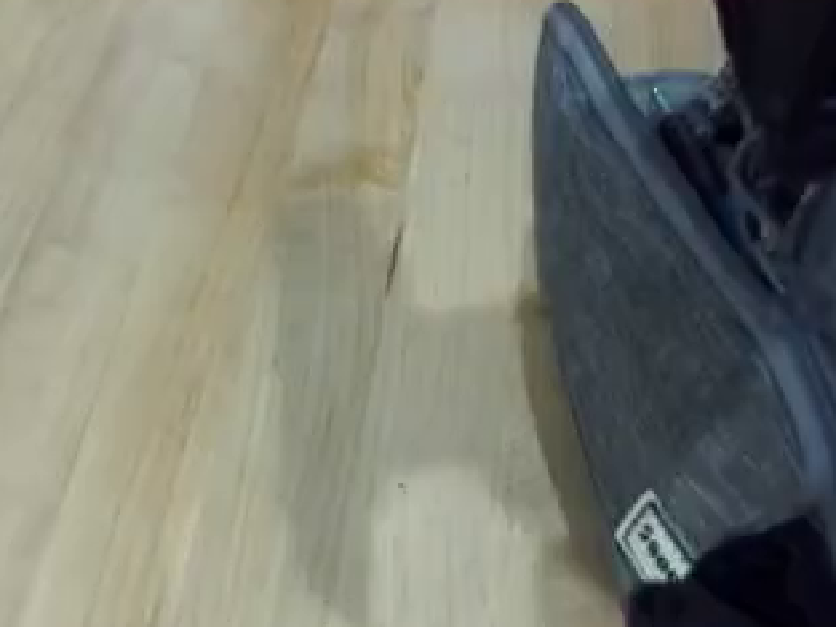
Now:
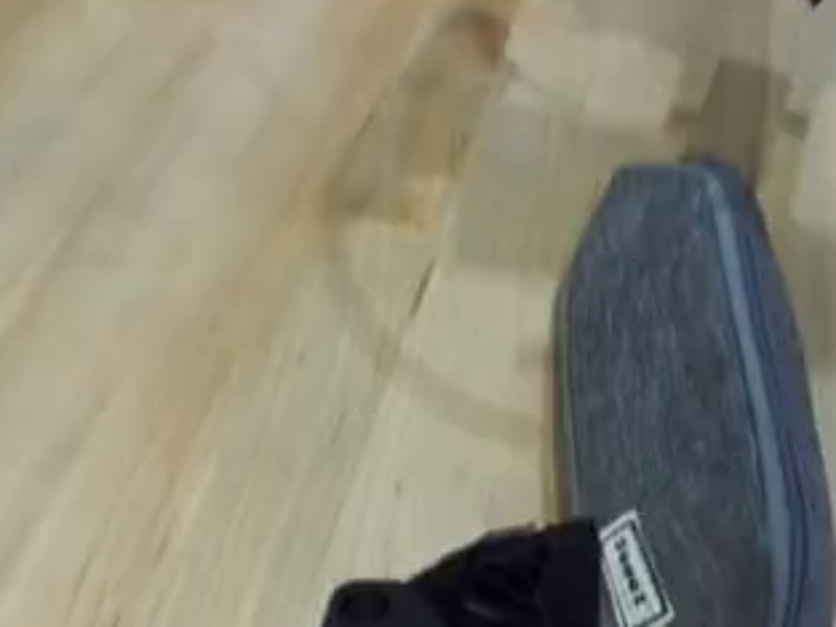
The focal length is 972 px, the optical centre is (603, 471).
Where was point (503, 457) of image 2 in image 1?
[510, 429]
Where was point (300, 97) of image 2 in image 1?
[231, 69]
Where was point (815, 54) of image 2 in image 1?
out of view
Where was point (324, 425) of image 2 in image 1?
[310, 433]
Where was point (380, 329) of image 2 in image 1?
[356, 310]
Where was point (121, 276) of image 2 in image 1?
[71, 314]
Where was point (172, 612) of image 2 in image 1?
out of view
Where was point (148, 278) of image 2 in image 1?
[99, 311]
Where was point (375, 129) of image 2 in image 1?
[317, 84]
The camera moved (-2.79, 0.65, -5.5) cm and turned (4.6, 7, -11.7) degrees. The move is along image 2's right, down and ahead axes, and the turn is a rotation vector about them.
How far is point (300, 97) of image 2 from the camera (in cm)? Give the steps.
In image 1: (231, 69)
Lens distortion: small
Corrected for the turn = (231, 69) rotated by (-4.6, -7, 11.7) degrees = (189, 60)
Parallax in x = 189 - 300 = -111 px
Pixels from centre = 189 - 603 = -414 px
Depth = (focal length * move right - pixels from centre * move ahead) / parallax = (972 * (-2.79) - (-414) * (-5.5)) / (-111) = (-2711.88 - 2277) / (-111) = -4988.88 / (-111) = 44.9 cm
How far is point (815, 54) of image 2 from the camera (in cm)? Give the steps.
In image 1: out of view, so can't triangulate
Depth by eye ~ 53.9 cm
